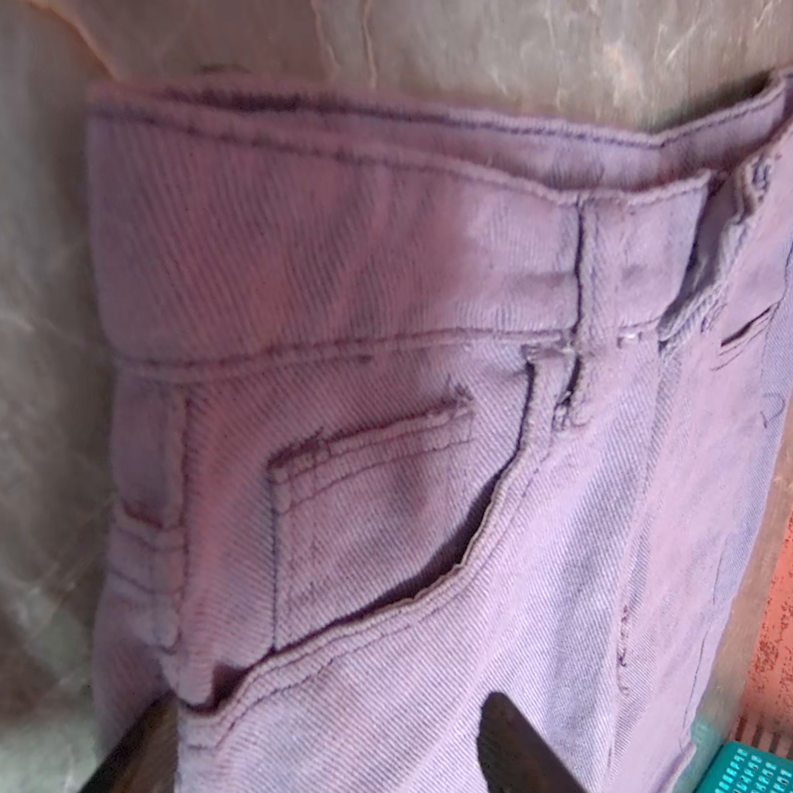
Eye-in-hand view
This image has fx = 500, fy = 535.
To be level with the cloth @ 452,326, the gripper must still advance 4.7 cm.
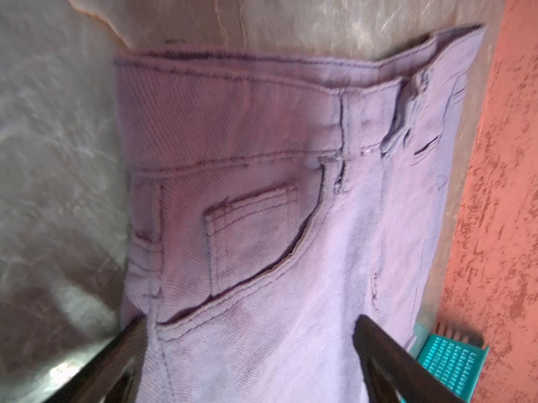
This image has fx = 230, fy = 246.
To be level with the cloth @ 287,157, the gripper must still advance 4.7 cm.
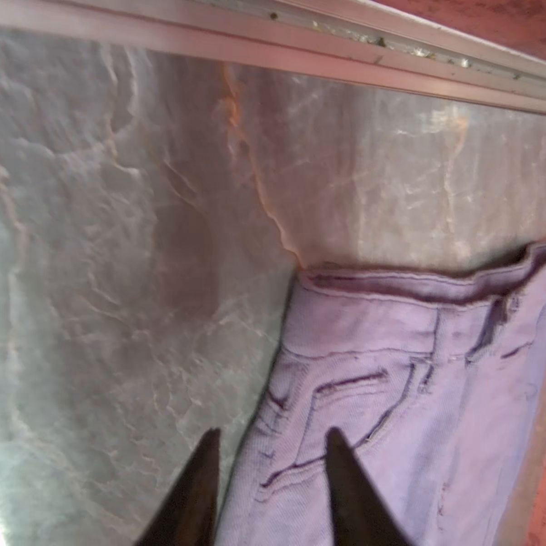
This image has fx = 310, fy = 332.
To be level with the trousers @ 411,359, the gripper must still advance 8.0 cm.
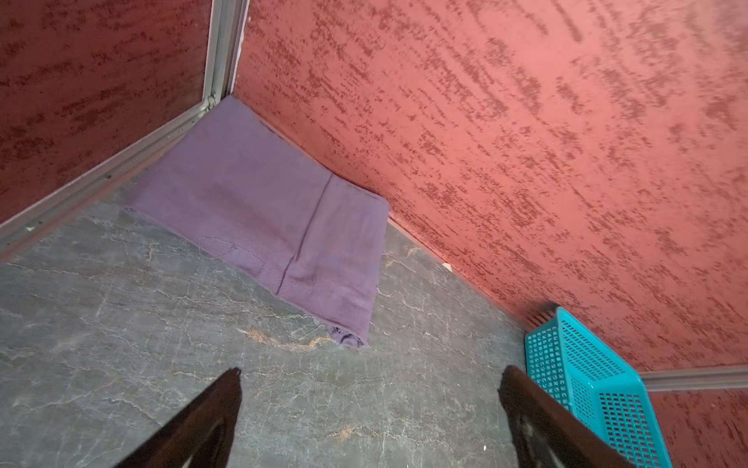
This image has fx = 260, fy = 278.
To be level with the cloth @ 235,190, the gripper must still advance 29.6 cm.
